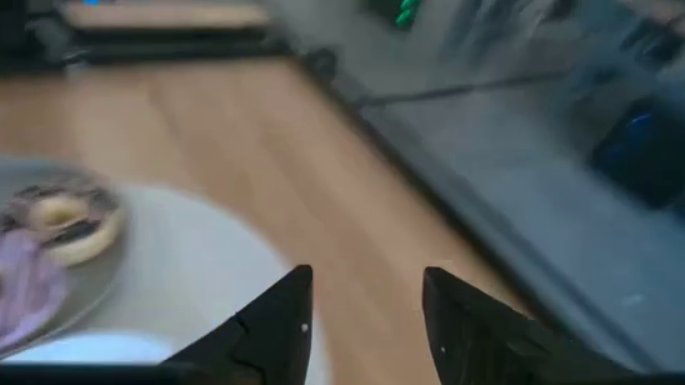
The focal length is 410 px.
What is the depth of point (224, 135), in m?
0.496
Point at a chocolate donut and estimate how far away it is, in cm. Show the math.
Position in the image: (66, 210)
Opposite edges: (20, 190), (111, 240)
Apparent span = √((111 - 20)² + (240 - 190)²) = 104 px
Real span ≈ 8.5 cm
Distance from the camera = focal length · real span / apparent span = 410 · 8.5 / 104 = 33.5 cm
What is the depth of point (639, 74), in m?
2.375
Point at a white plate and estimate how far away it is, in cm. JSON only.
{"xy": [98, 348], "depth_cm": 27.3}
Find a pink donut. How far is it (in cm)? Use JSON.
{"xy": [0, 288], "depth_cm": 26.4}
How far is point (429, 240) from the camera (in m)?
0.459
